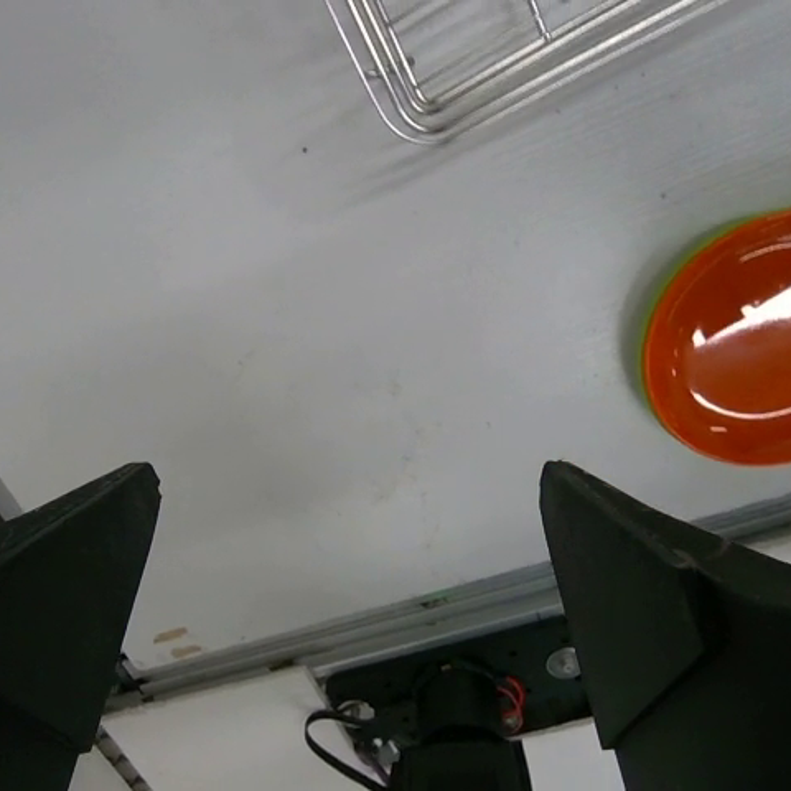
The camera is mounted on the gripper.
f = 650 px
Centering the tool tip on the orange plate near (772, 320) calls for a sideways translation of 23.6 centimetres to the right.
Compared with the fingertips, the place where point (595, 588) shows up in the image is lower.
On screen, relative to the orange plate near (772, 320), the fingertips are lower.
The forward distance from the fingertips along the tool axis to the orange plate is 18.4 centimetres.
